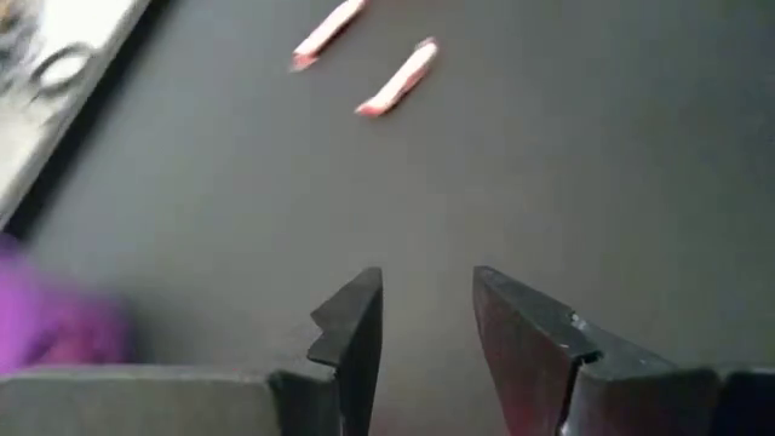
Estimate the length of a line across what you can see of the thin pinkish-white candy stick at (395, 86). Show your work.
Actual span ≈ 8.7 cm
Endpoints: (368, 116), (436, 43)
Span in pixels = √((436 − 368)² + (116 − 43)²) = 100 px
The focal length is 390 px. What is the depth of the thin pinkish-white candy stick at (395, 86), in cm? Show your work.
Depth = focal length × actual span ÷ span in pixels = 390 × 8.7 ÷ 100 = 33.9 cm
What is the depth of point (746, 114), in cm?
26.3
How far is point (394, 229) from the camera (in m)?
0.282
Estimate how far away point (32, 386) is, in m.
0.034
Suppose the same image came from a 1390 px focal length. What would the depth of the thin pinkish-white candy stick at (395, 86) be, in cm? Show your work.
Depth = focal length × actual span ÷ span in pixels = 1390 × 8.7 ÷ 100 = 120.9 cm
